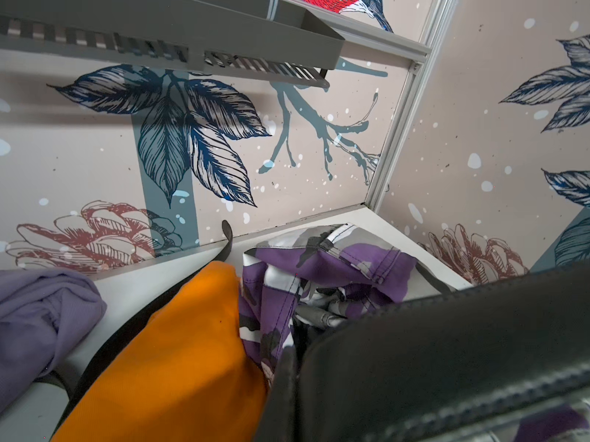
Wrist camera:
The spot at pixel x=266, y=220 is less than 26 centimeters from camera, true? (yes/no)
no
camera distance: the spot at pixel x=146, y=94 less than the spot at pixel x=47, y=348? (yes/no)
no
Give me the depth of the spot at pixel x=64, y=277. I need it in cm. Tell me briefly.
Roughly 30.2 centimeters.
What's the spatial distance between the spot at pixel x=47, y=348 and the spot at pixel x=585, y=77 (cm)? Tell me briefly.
I get 84.9 centimeters.
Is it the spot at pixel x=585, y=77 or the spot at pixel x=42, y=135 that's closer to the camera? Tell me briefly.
Pretty sure it's the spot at pixel x=42, y=135.
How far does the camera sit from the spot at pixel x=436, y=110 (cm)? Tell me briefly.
That's 63.6 centimeters.
